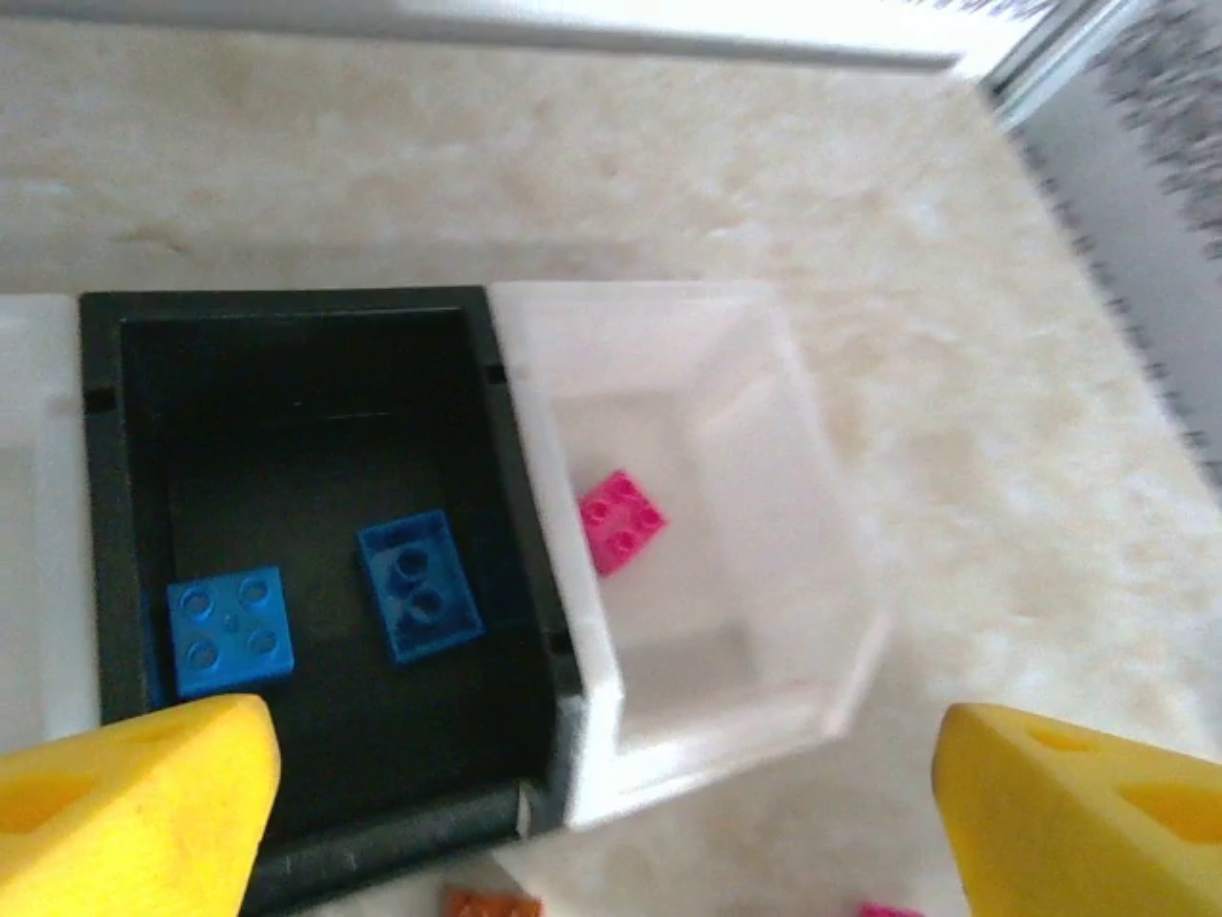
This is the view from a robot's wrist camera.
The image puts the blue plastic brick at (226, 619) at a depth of 22 centimetres.
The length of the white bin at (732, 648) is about 18 centimetres.
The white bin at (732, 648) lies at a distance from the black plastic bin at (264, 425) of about 21 centimetres.
